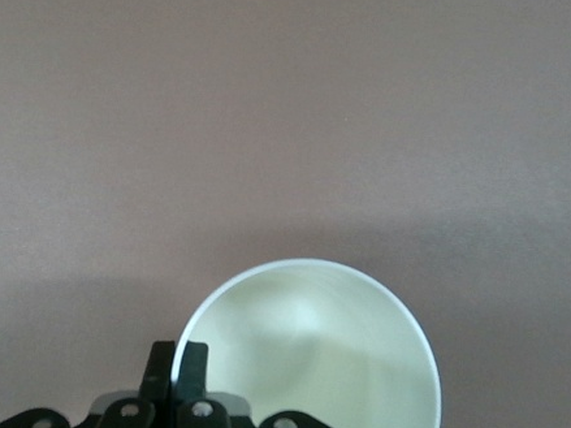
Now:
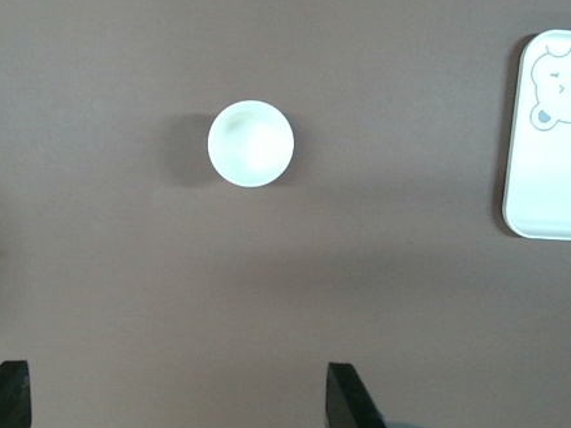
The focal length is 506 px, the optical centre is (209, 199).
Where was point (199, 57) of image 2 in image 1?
[146, 200]
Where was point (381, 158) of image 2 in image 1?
[472, 350]
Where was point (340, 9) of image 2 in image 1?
[375, 108]
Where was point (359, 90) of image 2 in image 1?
[422, 237]
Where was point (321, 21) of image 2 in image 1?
[347, 128]
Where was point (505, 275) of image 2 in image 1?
out of view
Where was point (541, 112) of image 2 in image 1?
out of view
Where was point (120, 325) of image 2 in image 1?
out of view
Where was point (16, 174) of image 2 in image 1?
out of view
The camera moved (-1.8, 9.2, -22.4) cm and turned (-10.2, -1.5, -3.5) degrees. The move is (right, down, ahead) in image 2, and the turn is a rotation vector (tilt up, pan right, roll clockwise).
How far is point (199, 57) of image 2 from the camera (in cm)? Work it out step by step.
In image 1: (146, 200)
Lens distortion: small
Corrected for the turn = (146, 200) rotated by (10.2, 1.5, 3.5) degrees = (161, 106)
Shift in y = 106 − 57 = 49 px
Pixels from centre = 106 − 199 = -93 px
Depth = (focal length × move down − pixels from centre × move ahead) ÷ shift = (506 × 9.2 − (-93) × (-22.4)) ÷ 49 = (4655.2 − 2083.2) ÷ 49 = 2572 ÷ 49 = 52.5 cm
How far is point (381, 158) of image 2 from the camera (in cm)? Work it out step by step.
In image 1: (472, 350)
Lens distortion: small
Corrected for the turn = (472, 350) rotated by (10.2, 1.5, 3.5) degrees = (472, 273)
Shift in y = 273 − 158 = 115 px
Pixels from centre = 273 − 199 = 74 px
Depth = (focal length × move down − pixels from centre × move ahead) ÷ shift = (506 × 9.2 − 74 × (-22.4)) ÷ 115 = (4655.2 − (-1657.6)) ÷ 115 = 6312.8 ÷ 115 = 54.9 cm
